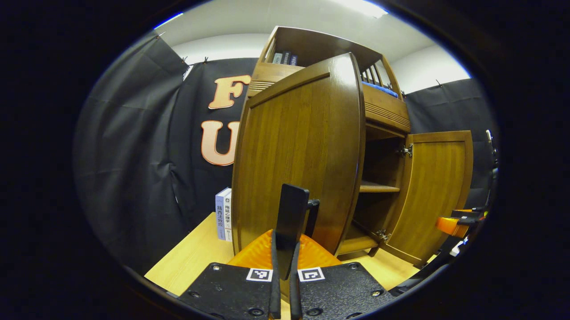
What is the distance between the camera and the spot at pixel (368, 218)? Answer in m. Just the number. 0.516
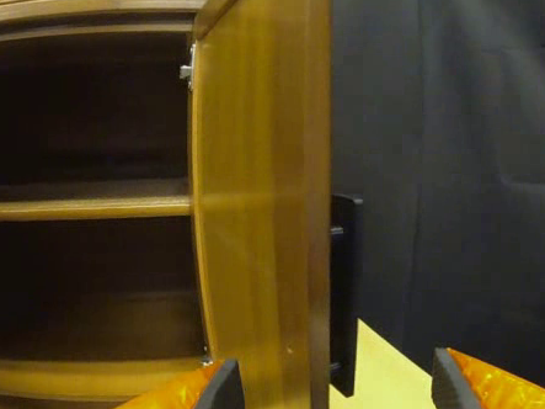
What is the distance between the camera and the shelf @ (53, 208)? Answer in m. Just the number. 0.395
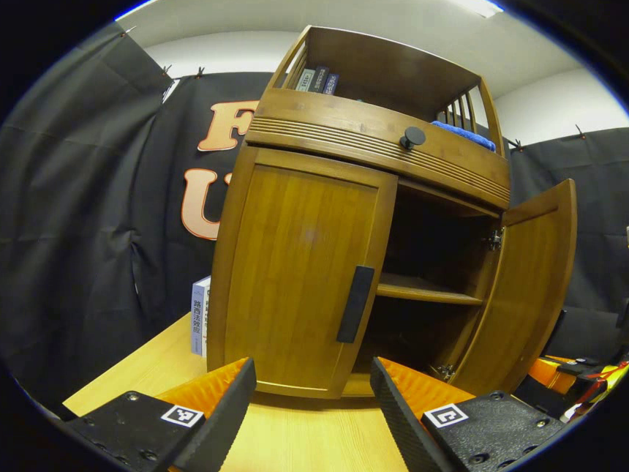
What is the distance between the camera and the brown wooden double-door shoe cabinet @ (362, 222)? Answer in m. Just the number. 0.368
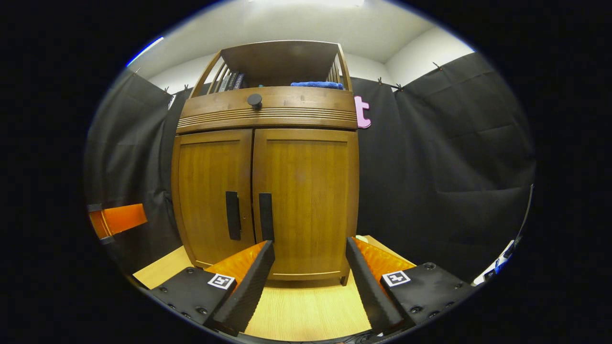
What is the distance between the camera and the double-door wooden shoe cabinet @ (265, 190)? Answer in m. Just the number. 0.356
